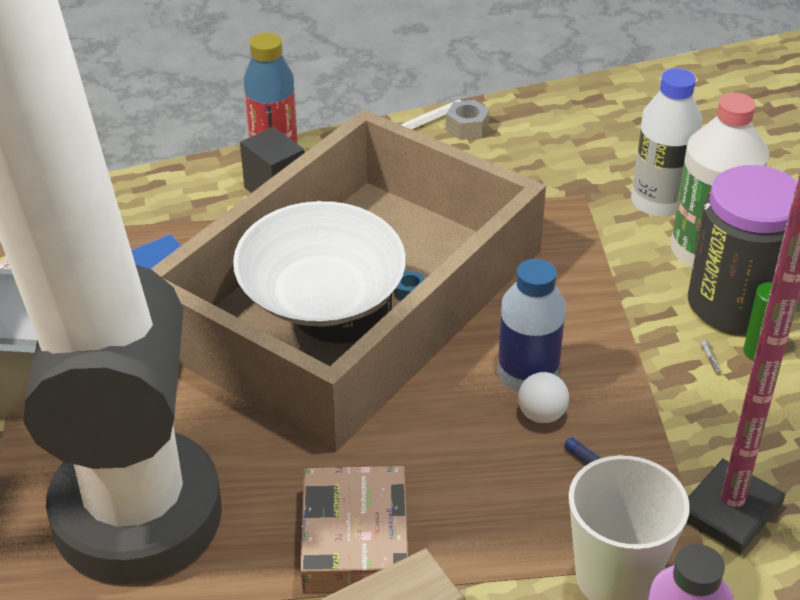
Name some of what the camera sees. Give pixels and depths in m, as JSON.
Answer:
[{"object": "nut", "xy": [467, 119], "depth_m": 1.357}, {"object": "bottle", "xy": [665, 143], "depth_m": 1.221}]

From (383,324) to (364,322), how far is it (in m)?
0.074

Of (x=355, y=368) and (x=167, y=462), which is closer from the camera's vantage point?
(x=167, y=462)

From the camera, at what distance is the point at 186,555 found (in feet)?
3.163

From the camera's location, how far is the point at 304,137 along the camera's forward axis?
1370 mm

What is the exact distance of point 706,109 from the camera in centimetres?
140.6

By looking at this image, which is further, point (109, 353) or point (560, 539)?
point (560, 539)

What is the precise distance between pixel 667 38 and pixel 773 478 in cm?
181.6

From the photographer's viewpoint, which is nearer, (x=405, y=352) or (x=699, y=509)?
(x=699, y=509)

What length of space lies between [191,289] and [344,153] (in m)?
0.210

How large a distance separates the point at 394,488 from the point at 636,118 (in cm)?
57.1

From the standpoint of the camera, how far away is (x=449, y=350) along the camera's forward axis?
1.139 metres

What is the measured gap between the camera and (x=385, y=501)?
0.984m

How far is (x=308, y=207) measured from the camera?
1.154 metres

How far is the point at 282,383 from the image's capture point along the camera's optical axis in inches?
41.19

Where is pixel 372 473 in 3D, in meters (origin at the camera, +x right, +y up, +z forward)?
(-0.020, -0.128, 1.004)

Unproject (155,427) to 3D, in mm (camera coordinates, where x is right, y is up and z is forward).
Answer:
(-156, -81, 870)

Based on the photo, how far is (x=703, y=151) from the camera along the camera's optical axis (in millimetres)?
1152
